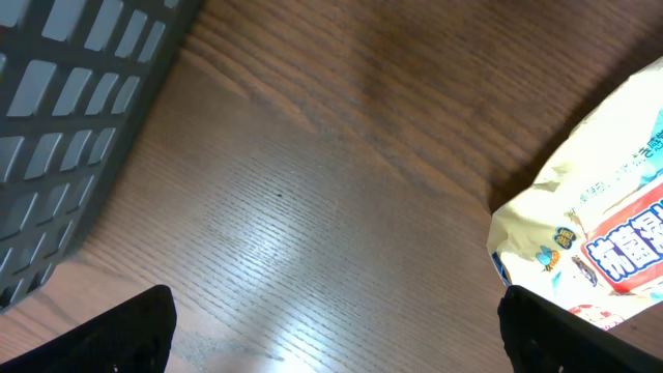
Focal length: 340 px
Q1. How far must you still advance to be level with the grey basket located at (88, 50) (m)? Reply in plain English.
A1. For the fingertips to be even with the grey basket located at (88, 50), the arm must advance 0.093 m.

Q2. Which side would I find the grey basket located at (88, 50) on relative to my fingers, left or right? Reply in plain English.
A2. Relative to the gripper, the grey basket located at (88, 50) is on the left.

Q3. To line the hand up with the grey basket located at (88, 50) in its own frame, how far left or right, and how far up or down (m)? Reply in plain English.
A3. The alignment correction needed for the grey basket located at (88, 50) in the gripper frame is 0.112 m left and 0.062 m up.

